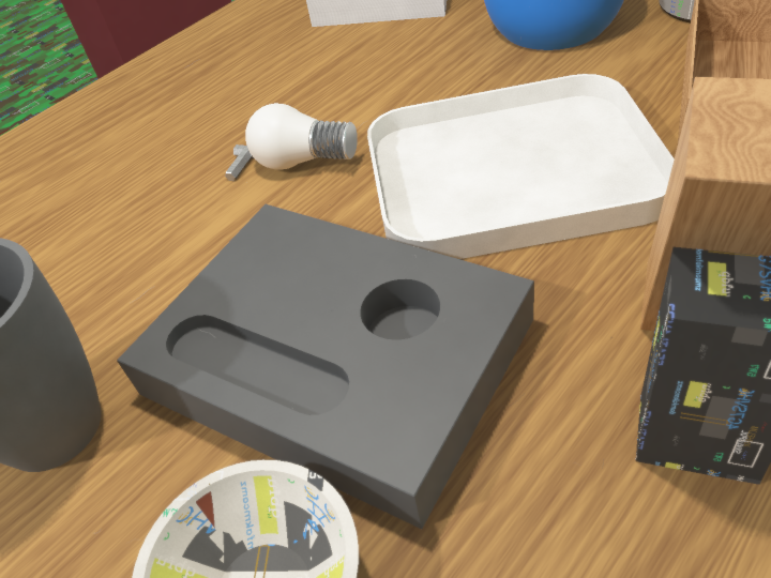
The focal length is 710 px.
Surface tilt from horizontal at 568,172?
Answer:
Approximately 0 degrees
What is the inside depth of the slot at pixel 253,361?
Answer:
Approximately 1 centimeter
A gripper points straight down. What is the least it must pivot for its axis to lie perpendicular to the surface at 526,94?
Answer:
Approximately 90 degrees
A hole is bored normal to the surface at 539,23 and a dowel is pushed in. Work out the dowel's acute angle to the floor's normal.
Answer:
Approximately 81 degrees
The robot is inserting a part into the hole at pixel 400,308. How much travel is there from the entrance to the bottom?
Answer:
Approximately 2 centimeters
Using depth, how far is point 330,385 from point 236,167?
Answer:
Approximately 23 centimeters
